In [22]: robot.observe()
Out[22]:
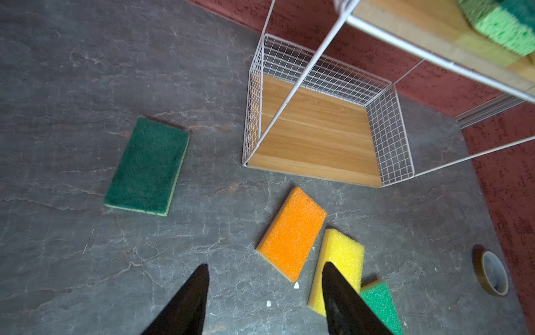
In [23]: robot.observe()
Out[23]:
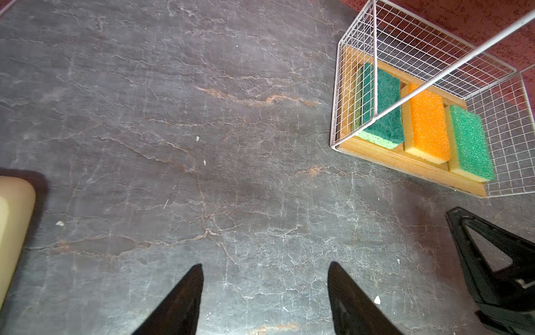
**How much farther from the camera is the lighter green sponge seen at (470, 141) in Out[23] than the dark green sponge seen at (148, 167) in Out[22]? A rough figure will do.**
7 cm

